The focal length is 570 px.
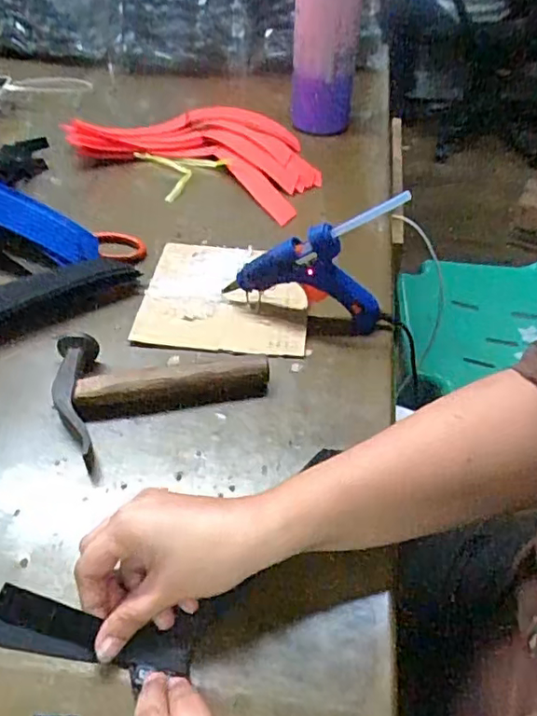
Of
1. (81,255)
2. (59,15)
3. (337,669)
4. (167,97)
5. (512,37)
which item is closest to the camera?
(337,669)

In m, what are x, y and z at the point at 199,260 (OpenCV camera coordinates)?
(-0.071, -0.101, 0.587)

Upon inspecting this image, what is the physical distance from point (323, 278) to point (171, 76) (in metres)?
0.719

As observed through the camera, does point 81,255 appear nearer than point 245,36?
Yes

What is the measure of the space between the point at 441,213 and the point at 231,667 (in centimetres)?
200.4

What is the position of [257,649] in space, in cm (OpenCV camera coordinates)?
(-0.6, 16.8, 32.6)

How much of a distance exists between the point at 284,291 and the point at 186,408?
0.513 ft

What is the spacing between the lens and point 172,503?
0.328 meters

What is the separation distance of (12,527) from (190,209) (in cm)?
48.2

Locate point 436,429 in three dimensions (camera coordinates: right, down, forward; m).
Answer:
(0.106, 0.045, 0.358)

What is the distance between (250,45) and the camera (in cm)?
102.4

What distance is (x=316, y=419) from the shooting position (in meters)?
0.452

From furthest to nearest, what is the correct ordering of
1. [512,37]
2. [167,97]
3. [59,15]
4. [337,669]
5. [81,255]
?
[512,37]
[167,97]
[59,15]
[81,255]
[337,669]

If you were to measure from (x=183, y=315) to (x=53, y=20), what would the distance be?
72.1 cm

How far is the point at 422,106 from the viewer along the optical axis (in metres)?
1.625

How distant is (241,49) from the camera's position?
101.5 centimetres

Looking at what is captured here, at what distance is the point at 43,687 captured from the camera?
0.308m

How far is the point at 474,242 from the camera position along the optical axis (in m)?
2.042

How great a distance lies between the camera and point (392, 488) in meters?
0.343

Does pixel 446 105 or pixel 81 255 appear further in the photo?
pixel 446 105

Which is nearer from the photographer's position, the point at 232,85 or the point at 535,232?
the point at 232,85

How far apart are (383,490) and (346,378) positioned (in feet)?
0.510

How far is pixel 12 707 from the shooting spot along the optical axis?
30.1 cm
